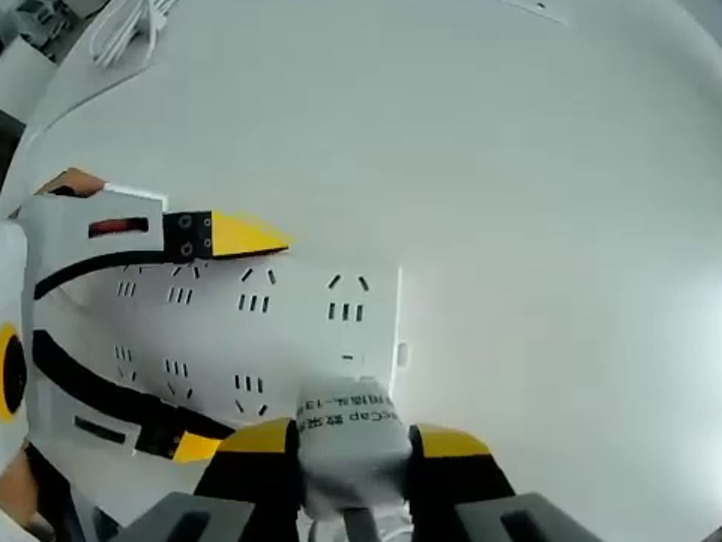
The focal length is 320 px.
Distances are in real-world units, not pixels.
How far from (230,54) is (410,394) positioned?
287 mm

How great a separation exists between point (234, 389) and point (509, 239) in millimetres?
168

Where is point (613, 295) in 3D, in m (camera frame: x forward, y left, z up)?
(0.158, -0.165, -0.013)

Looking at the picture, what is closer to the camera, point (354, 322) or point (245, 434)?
point (245, 434)

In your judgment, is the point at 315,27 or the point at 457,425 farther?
the point at 315,27

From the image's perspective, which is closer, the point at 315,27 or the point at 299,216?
the point at 299,216

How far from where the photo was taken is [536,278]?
164mm

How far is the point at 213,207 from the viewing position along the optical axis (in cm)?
18.3

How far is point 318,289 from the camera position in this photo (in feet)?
0.473

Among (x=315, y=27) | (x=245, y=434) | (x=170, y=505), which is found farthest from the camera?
(x=315, y=27)

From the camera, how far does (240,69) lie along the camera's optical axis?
0.199 metres

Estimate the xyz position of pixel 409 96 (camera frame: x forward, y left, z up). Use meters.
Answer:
(0.185, -0.032, 0.115)

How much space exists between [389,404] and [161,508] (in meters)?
0.081

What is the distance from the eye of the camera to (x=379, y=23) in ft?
0.651

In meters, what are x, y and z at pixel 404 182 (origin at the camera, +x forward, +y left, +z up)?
(0.176, -0.025, 0.051)

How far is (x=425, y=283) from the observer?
168 mm

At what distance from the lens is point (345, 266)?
0.147 m

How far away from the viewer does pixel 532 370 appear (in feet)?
0.514

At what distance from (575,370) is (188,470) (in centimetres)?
26.0

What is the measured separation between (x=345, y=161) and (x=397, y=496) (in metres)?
0.170

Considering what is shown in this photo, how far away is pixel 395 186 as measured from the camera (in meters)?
0.176

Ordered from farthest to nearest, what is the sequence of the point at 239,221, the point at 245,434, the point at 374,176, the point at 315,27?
the point at 315,27
the point at 374,176
the point at 239,221
the point at 245,434

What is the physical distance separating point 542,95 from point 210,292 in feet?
0.838
